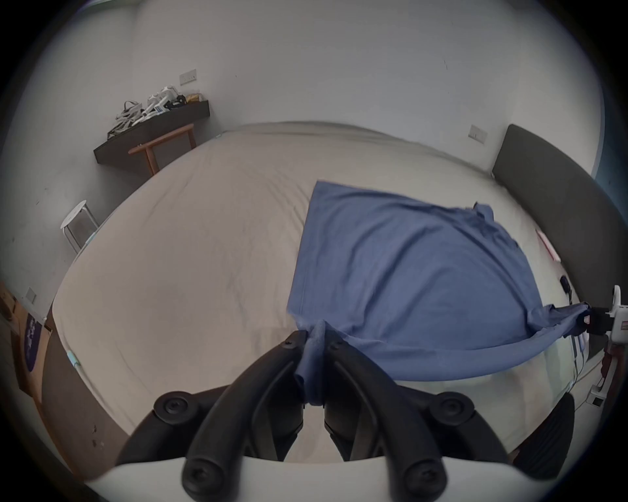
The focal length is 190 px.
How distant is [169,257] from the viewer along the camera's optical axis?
282 millimetres

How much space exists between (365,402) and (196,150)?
105.6 centimetres

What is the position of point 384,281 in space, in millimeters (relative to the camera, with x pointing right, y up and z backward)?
(111, -47, -278)

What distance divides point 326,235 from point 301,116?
1141mm

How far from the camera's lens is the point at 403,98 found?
0.833 meters

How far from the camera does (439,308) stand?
9.66 inches

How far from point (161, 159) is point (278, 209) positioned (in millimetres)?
1769

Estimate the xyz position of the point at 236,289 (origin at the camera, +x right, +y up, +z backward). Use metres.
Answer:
(-0.114, -0.055, -0.254)

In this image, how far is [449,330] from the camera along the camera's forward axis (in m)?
0.218

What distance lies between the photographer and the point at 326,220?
1.203 feet

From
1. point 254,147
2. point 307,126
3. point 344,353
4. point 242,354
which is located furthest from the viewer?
point 307,126

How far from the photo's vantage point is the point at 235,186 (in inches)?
17.83

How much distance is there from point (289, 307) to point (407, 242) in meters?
0.259

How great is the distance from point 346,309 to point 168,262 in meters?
0.321

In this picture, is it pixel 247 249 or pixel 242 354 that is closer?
pixel 242 354

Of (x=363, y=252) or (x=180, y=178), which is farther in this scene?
(x=180, y=178)

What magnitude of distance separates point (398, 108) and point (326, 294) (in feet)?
4.263

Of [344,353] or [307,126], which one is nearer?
[344,353]

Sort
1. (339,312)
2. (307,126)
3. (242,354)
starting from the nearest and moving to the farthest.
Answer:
(242,354) → (339,312) → (307,126)

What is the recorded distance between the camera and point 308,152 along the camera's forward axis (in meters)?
0.645

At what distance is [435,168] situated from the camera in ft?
2.282

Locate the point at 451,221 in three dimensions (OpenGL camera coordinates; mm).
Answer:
(375, 83, -413)

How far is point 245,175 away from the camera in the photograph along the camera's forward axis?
49.3 centimetres
